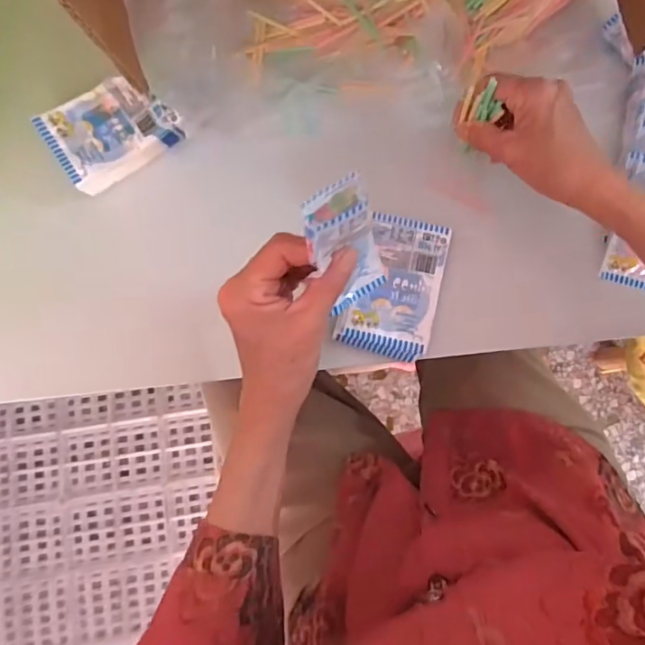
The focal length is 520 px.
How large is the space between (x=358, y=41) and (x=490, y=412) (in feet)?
1.22

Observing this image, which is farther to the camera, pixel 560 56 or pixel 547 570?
pixel 560 56

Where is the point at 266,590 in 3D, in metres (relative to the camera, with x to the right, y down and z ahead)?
(-0.032, 0.170, 0.355)

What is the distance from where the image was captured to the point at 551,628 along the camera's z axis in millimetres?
259

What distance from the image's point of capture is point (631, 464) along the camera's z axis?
1002mm

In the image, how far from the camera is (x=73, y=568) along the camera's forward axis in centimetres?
78.4

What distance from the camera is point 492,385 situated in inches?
20.91

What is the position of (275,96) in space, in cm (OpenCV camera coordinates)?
(-3.6, -19.2, 43.6)

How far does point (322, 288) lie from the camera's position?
1.069ft

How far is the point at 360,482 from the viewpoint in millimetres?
532

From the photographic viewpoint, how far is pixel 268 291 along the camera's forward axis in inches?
12.94

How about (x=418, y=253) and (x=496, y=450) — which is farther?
(x=496, y=450)

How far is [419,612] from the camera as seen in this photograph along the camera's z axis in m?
0.31

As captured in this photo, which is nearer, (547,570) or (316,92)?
(547,570)

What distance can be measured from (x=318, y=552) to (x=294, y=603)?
1.84 inches

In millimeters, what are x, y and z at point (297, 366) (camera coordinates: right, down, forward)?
(-12, 26, 333)

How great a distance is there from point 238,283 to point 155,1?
19.6 centimetres

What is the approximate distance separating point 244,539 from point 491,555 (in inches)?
6.80

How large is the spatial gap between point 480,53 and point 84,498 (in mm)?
756

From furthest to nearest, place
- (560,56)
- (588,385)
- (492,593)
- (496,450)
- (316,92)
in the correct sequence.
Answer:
(588,385), (496,450), (316,92), (560,56), (492,593)

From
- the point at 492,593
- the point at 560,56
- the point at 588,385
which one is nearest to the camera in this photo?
the point at 492,593

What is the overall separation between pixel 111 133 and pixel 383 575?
0.41 meters

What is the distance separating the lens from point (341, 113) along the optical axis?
0.43 meters
